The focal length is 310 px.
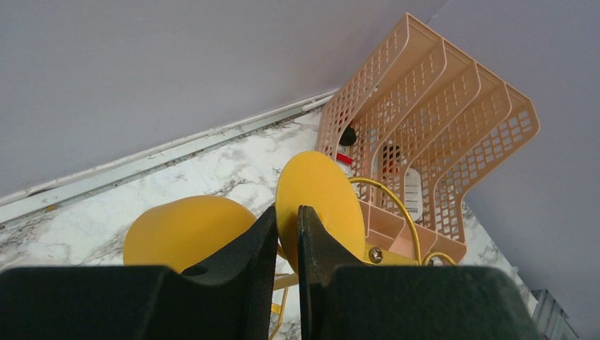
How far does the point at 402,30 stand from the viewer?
50.0 centimetres

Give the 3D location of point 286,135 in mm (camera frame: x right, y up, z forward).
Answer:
(-33, 78, 635)

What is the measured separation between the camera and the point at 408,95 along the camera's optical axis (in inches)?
22.29

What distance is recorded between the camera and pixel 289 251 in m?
0.14

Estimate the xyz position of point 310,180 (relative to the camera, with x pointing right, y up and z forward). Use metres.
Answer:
(0.004, -0.004, 0.163)

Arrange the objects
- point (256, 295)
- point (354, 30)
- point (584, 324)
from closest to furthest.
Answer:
point (256, 295), point (354, 30), point (584, 324)

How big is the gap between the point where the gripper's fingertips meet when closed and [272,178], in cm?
42.7

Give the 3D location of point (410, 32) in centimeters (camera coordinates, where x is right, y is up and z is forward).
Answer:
(18.2, 24.0, 51.6)

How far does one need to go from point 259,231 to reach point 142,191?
41.8 cm

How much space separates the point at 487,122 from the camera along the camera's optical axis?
602 millimetres

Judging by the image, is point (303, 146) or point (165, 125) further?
point (303, 146)

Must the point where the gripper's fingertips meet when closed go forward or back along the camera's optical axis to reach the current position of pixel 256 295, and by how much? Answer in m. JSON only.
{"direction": "back", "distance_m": 0.069}

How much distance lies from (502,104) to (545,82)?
16.2 cm

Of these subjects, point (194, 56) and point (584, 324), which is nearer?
point (194, 56)

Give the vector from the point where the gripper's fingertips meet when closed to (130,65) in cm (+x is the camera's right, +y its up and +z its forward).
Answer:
(-16.9, 12.9, 16.1)

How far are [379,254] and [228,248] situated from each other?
126 mm

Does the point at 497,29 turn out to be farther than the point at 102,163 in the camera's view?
Yes

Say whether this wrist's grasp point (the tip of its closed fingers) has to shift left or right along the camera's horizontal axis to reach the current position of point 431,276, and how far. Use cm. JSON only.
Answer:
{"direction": "right", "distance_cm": 2.1}

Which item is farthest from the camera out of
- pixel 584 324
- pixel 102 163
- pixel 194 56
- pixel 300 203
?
pixel 584 324

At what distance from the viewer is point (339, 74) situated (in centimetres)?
70.0

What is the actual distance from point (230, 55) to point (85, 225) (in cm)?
29.7

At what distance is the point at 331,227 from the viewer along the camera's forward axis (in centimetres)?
16.3

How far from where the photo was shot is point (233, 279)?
63 mm

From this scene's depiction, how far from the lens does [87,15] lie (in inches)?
9.34

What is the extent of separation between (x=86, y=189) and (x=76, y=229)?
5.8 cm

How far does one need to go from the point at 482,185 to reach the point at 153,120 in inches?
31.66

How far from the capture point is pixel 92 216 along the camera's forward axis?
413 mm
